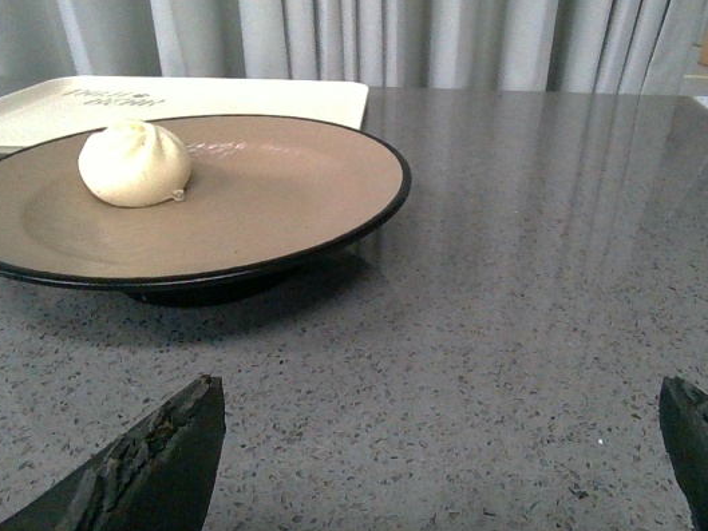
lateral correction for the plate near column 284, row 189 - Left.
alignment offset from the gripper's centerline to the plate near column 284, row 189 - 7.1 cm to the left; 4.8 cm down.
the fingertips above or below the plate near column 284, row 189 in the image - Below.
